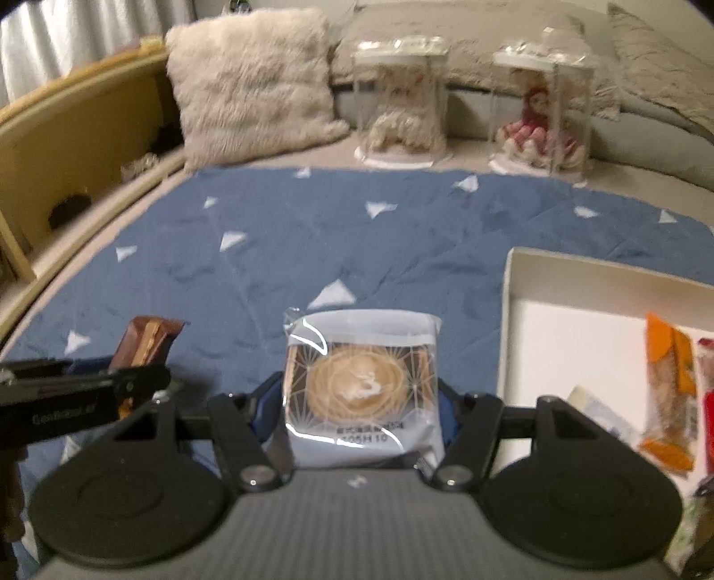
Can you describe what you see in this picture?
A black gripper holds a packaged snack above a blue bedspread with white triangles, with a white box of other snacks to the right, another gripper holding a brown packet to the left, and pillows and two dolls in clear cases at the back.
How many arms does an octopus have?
An octopus has eight arms.
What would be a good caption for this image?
A robot gripper picks up a wrapped snack over a blue bedspread.
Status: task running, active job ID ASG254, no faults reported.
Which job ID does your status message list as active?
ASG254
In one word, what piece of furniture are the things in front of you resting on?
Bed
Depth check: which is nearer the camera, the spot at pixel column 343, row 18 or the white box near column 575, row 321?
The white box near column 575, row 321.
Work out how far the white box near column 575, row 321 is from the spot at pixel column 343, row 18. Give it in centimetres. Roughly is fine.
Roughly 110 cm.
